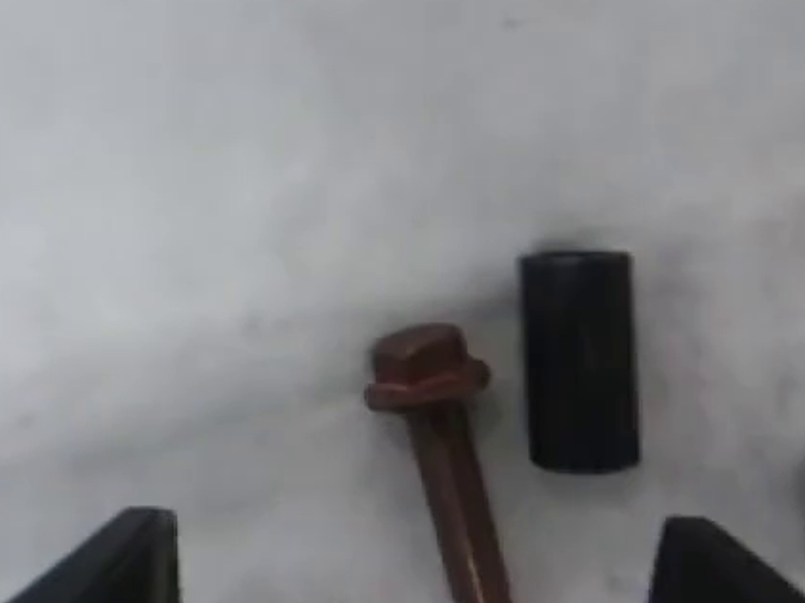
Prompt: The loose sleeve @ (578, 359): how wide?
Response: 1.7cm

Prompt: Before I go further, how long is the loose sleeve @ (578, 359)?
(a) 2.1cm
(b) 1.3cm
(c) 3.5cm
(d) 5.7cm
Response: c

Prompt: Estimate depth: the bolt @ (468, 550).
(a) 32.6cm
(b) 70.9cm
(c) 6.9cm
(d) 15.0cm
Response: d

